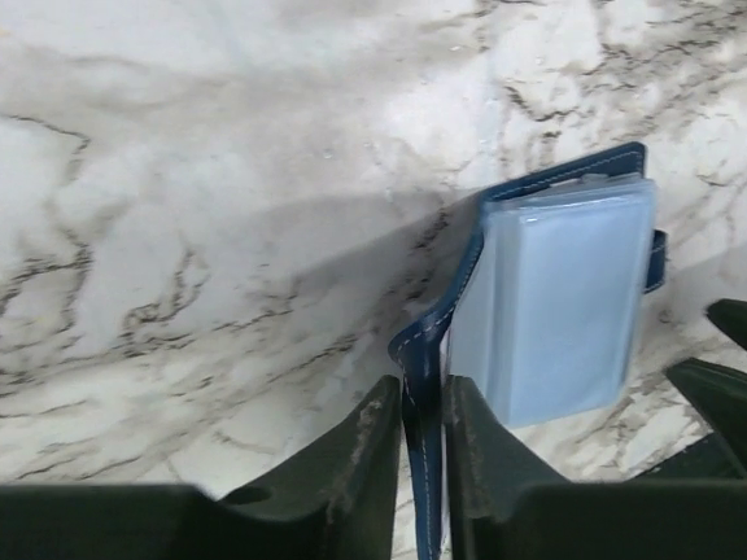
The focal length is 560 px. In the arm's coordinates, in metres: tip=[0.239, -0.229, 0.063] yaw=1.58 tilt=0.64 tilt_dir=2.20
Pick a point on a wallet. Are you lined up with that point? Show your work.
Wallet: at (527, 328)
Where the gripper would land, going straight down: (415, 375)
Error right in the image ≈ 0.058 m
Error up in the image ≈ -0.015 m (measured in the arm's xy plane; from this camera angle, the point appears above the landing spot)
Image right, in the arm's axes = (cos(yaw), sin(yaw)) = (cos(1.58), sin(1.58)) = (-0.009, 1.000)
Image up, in the arm's axes = (-sin(yaw), cos(yaw)) = (-1.000, -0.009)
Move = error right * image right + error up * image up = 0.058 * (-0.009, 1.000) + (-0.015) * (-1.000, -0.009) = (0.014, 0.058) m
Goal = tip + move = (0.239, -0.229) + (0.014, 0.058) = (0.253, -0.171) m
Length of the move = sqrt(0.014^2 + 0.058^2) = 0.060 m
Lined up (within 0.02 m)? 0.060 >= 0.02, so no
